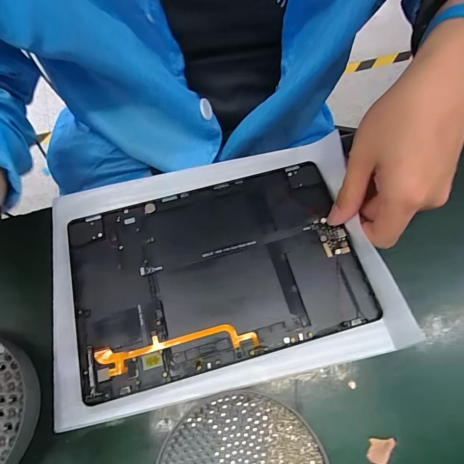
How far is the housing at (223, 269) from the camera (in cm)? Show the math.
Endpoints: (76, 326), (355, 247)
Physical span ≈ 24.8 cm
Span in the image = √((355 − 76)² + (326 − 247)²) = 290 px
Focal length ≈ 340 px
Depth = focal length × physical span / span in the image = 340 × 24.8 / 290 = 29.1 cm
